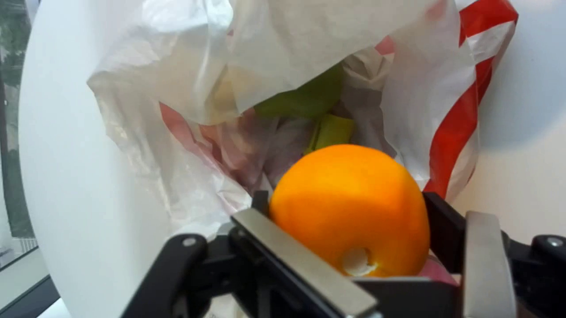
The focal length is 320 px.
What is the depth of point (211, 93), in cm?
27.2
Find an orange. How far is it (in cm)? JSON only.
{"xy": [349, 208], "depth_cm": 13.0}
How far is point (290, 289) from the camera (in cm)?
8.5
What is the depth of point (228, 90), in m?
0.272
